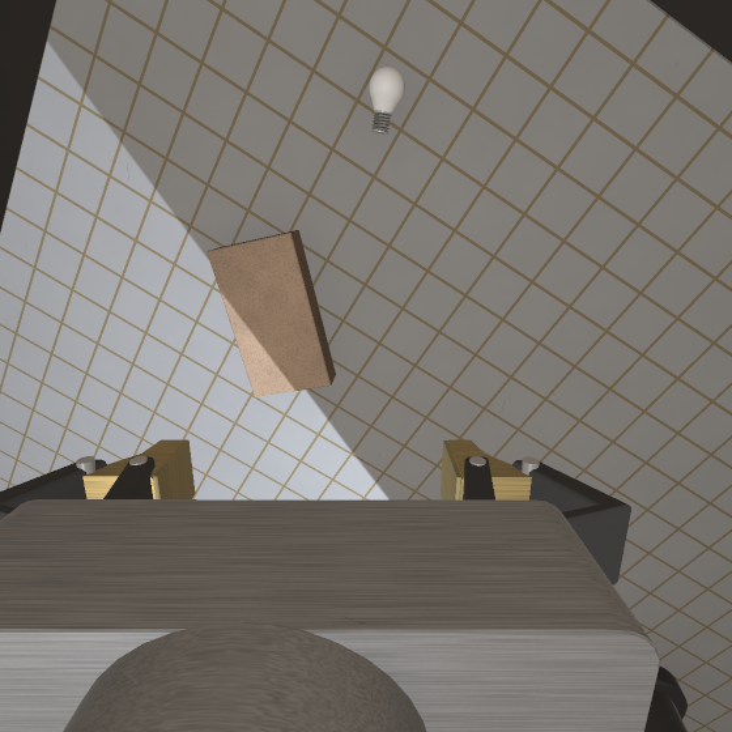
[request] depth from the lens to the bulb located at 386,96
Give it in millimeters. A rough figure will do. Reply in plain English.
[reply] The bulb located at 386,96 sits about 284 millimetres away.
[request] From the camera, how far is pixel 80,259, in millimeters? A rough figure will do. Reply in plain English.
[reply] Somewhere near 372 millimetres.
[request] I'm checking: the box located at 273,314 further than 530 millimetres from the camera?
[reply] Nope
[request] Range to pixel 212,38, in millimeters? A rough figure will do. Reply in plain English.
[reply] It's about 303 millimetres away.
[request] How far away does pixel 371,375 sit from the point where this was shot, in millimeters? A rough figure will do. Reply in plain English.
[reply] 380 millimetres.
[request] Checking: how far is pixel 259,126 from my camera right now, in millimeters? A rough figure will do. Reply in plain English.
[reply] Roughly 319 millimetres.
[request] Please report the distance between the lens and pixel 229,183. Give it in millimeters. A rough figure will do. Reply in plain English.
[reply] I'd say 336 millimetres.
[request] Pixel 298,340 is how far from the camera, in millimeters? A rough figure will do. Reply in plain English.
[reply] Close to 350 millimetres.
